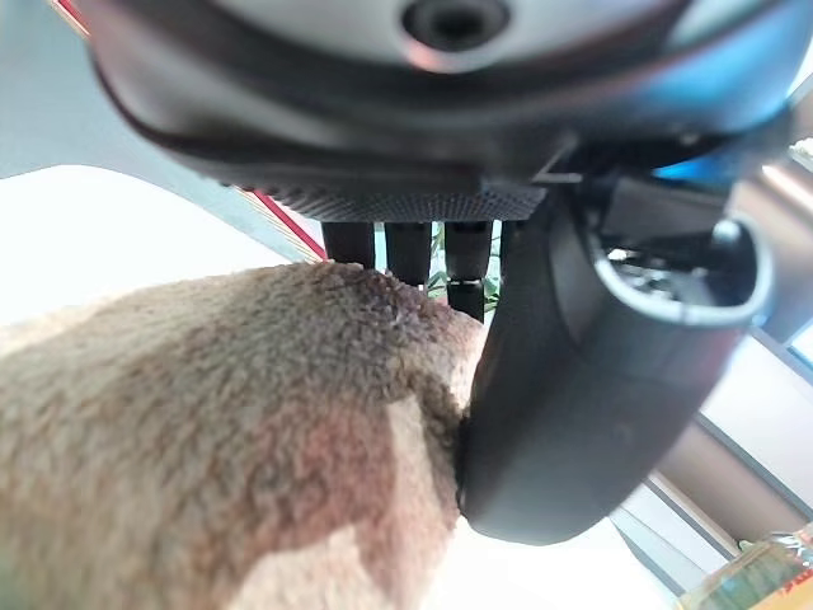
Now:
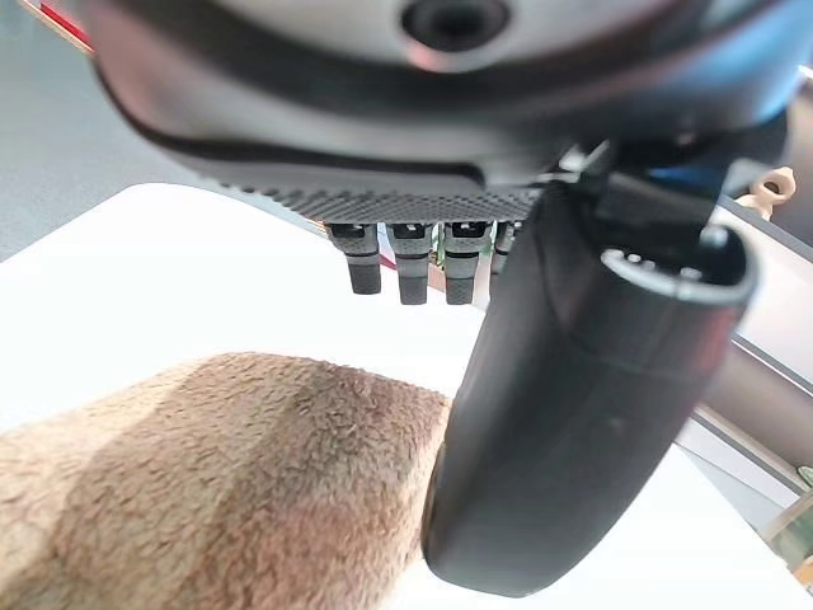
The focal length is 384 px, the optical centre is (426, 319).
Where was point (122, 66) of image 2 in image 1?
on the gripper
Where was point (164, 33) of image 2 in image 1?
on the gripper
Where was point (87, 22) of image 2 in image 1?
on the gripper
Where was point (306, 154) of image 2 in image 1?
on the gripper
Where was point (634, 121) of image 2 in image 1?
on the gripper
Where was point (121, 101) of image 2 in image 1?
on the gripper
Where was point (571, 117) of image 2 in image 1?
on the gripper
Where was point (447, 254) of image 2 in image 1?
on the gripper
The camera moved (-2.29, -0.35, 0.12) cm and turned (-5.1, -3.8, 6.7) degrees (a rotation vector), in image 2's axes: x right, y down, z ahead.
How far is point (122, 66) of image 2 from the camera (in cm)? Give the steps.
Match in image 1: it moves with the camera, so can't triangulate
Estimated depth: about 4.5 cm
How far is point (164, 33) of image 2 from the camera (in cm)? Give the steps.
Match in image 1: it moves with the camera, so can't triangulate
Estimated depth: about 4.0 cm
